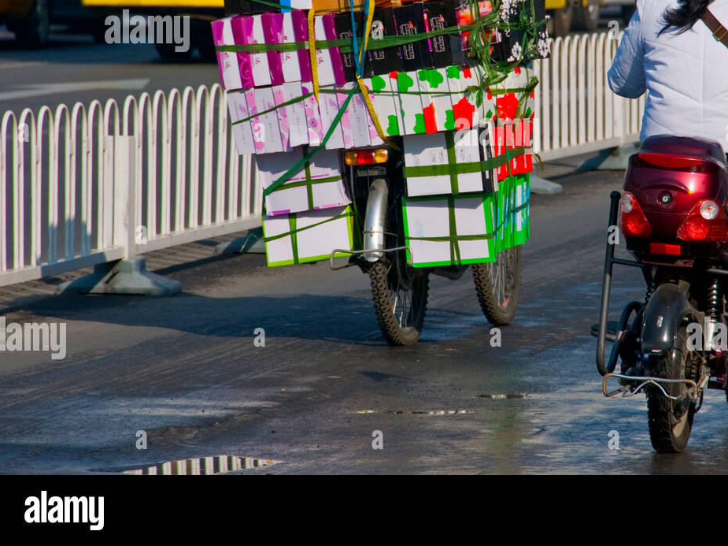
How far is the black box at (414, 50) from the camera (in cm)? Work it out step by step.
Endpoints: (409, 3), (418, 69)
Actual size ≈ 27.2 cm
Size in pixels = √((418 - 409)² + (69 - 3)²) = 67 px
Focal length ≈ 3470 px
Depth = focal length · actual size / size in pixels = 3470 · 27.2 / 67 = 1408.7 cm
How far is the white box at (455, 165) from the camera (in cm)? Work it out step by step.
Endpoints: (404, 165), (496, 166)
Actual size ≈ 38.5 cm
Size in pixels = √((496 - 404)² + (166 - 165)²) = 92 px
Depth = focal length · actual size / size in pixels = 3470 · 38.5 / 92 = 1452.1 cm
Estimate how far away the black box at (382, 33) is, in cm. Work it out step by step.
Endpoints: (376, 9), (386, 73)
Actual size ≈ 26.9 cm
Size in pixels = √((386 - 376)² + (73 - 9)²) = 65 px
Depth = focal length · actual size / size in pixels = 3470 · 26.9 / 65 = 1436.0 cm
